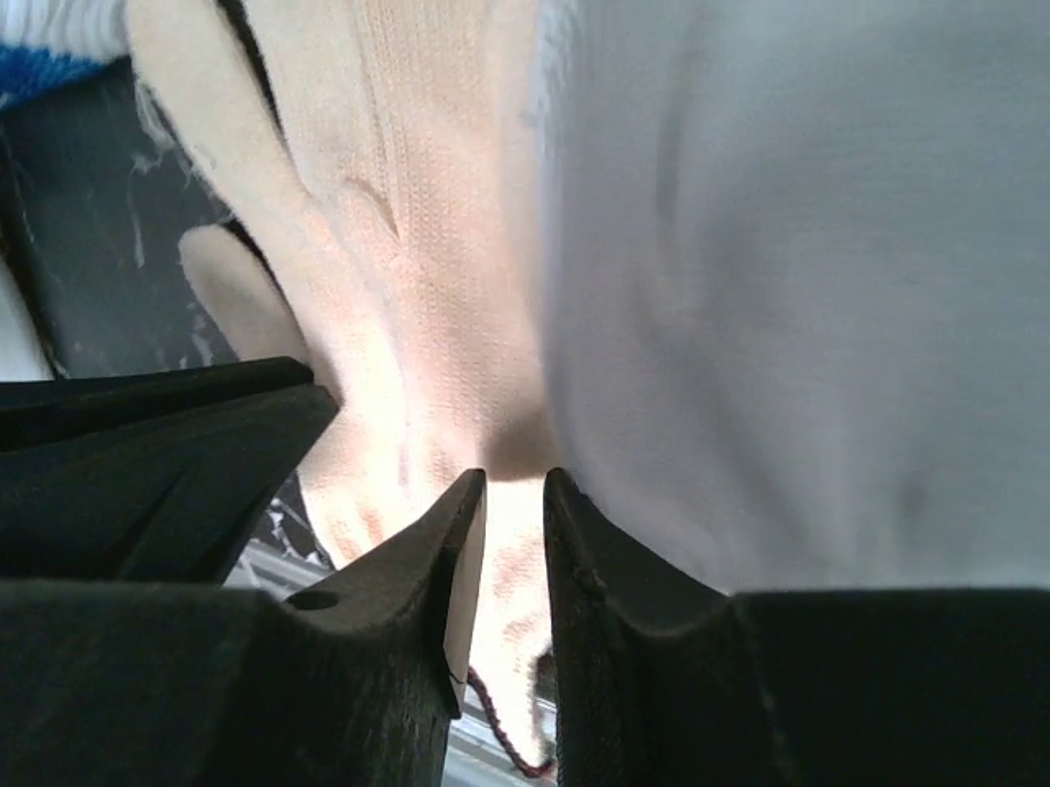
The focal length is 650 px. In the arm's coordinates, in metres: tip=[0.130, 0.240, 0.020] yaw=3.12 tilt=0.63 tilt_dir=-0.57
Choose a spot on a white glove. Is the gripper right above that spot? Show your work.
White glove: pixel (451, 295)
Going straight down, the gripper lands at: (523, 477)
Error right in the picture ≈ -0.017 m
Error up in the picture ≈ 0.042 m
Picture right, in the arm's axes = (cos(yaw), sin(yaw)) = (cos(3.12), sin(3.12)) = (-1.000, 0.022)
Picture up, in the arm's axes = (-sin(yaw), cos(yaw)) = (-0.022, -1.000)
Move = error right × picture right + error up × picture up = -0.017 × (-1.000, 0.022) + 0.042 × (-0.022, -1.000) = (0.016, -0.042) m
New position = tip + move = (0.130, 0.240) + (0.016, -0.042) = (0.146, 0.198) m
Length of the move = √(0.016² + (-0.042)²) = 0.045 m
Lined up (within 0.02 m)? 0.045 ≥ 0.02, so no
